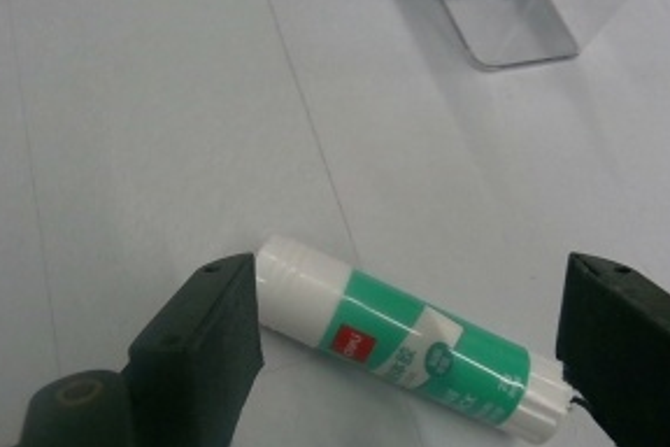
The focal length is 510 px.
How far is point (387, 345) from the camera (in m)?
0.137
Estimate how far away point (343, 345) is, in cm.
13.9
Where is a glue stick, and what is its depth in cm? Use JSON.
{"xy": [329, 306], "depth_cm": 13.6}
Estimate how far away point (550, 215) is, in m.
0.192
